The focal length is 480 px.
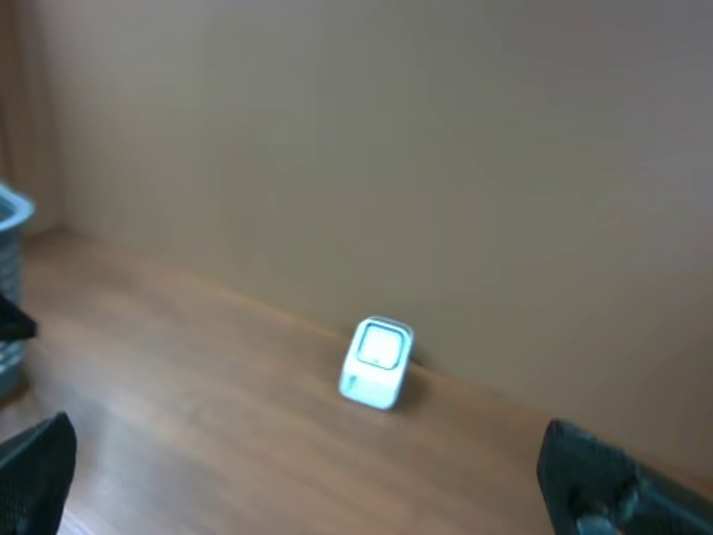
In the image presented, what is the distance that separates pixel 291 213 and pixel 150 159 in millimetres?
337

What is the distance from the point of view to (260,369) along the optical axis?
813 mm

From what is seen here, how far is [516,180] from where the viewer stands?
0.711 metres

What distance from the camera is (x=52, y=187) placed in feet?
3.532

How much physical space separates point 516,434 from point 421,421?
0.501ft

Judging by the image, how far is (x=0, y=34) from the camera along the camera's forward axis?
88.0 cm

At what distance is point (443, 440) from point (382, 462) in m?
0.113

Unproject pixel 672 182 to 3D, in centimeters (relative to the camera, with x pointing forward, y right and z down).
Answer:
(64.2, 39.3, -10.7)

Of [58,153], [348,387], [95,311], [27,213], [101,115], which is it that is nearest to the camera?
[27,213]

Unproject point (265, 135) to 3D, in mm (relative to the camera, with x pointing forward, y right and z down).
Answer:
(832, -161, -230)

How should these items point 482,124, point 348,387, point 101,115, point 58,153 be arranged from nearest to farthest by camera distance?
point 482,124
point 348,387
point 101,115
point 58,153

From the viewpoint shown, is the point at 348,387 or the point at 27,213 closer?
the point at 27,213

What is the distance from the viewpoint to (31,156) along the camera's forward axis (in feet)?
3.316

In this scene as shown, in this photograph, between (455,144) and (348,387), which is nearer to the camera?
(455,144)

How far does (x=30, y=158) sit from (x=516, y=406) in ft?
3.687

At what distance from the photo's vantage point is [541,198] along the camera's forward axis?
708 mm

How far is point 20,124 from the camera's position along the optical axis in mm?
964

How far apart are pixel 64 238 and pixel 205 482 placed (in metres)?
0.759

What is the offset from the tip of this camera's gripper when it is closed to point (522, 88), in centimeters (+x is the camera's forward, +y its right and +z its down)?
(56.4, 22.7, -27.1)

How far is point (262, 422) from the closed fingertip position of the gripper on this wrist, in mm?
660

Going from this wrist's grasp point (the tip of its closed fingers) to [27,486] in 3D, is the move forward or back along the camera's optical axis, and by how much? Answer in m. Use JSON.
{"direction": "back", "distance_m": 0.021}

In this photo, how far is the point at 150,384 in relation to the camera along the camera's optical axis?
73.4 centimetres

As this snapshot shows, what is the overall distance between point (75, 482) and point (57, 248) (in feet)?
2.101

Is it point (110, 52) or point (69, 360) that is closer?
point (69, 360)

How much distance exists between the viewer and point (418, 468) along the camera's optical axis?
69.4 cm

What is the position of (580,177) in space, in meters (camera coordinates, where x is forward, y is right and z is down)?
(0.678, 0.298, -0.121)

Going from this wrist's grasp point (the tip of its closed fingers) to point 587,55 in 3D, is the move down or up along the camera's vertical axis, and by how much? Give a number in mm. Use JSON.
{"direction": "up", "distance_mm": 295}
